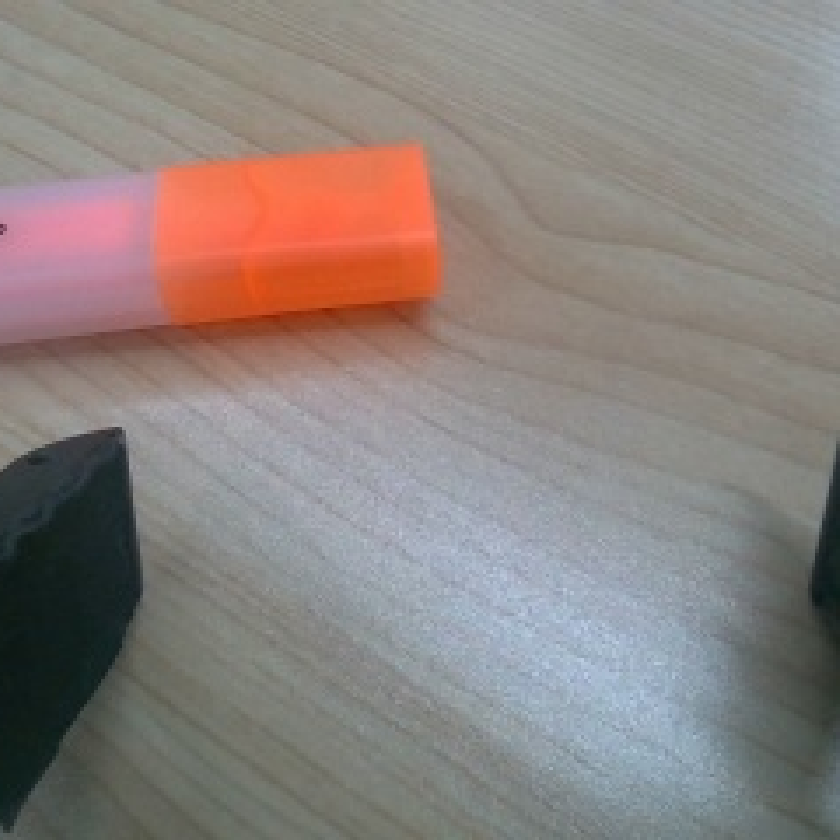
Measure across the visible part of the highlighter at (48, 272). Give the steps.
Real size ≈ 2.2 cm
Opposite edges: (39, 188), (56, 337)
Apparent size = sqrt((56 - 39)^2 + (337 - 188)^2) = 150 px
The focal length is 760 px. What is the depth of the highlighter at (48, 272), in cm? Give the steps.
Depth = focal length * real size / apparent size = 760 * 2.2 / 150 = 11.1 cm
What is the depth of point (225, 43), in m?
0.149
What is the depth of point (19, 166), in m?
0.135
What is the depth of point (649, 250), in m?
0.124
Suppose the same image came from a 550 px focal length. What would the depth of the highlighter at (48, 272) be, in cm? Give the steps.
Depth = focal length * real size / apparent size = 550 * 2.2 / 150 = 8.1 cm
